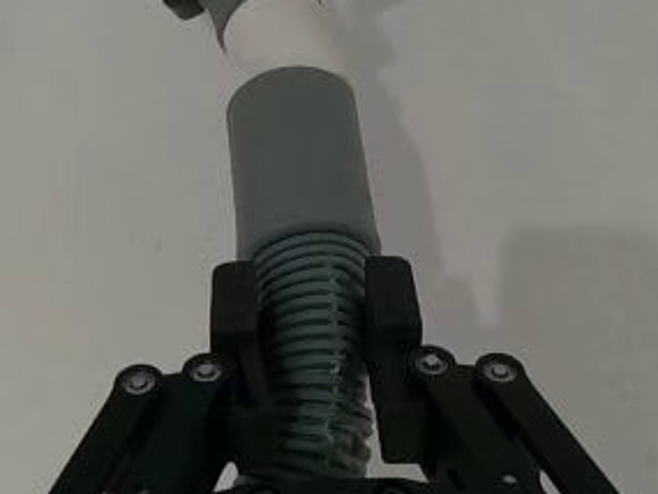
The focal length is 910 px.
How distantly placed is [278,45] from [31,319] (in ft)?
0.53

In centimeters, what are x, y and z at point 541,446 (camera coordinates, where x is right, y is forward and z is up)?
(3.3, 14.4, -3.1)

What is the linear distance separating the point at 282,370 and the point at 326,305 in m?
0.01

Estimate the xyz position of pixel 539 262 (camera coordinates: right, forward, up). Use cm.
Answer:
(6.6, 29.1, -0.4)

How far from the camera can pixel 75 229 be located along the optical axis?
32.0cm

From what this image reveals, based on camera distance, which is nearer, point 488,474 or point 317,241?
point 488,474

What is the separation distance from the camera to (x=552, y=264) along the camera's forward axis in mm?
290

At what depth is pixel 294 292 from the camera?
0.551 ft

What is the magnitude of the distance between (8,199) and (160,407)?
0.21m

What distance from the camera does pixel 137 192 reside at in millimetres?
325

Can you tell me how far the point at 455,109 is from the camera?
0.33 meters

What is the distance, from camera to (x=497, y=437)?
0.470 ft

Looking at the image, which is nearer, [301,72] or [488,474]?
[488,474]

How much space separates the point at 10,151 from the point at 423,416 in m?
0.24

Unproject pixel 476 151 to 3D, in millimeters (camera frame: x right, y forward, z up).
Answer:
(51, 316, 33)

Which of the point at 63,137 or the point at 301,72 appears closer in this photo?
the point at 301,72

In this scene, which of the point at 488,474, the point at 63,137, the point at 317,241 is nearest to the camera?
the point at 488,474

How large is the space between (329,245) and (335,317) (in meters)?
0.01

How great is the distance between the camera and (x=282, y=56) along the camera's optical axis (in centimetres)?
18.4

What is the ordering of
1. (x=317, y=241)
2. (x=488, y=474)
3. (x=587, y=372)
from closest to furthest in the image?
(x=488, y=474), (x=317, y=241), (x=587, y=372)

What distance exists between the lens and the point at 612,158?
0.31 meters

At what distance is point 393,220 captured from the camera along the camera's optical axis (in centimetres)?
30.5

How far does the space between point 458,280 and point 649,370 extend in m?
0.06
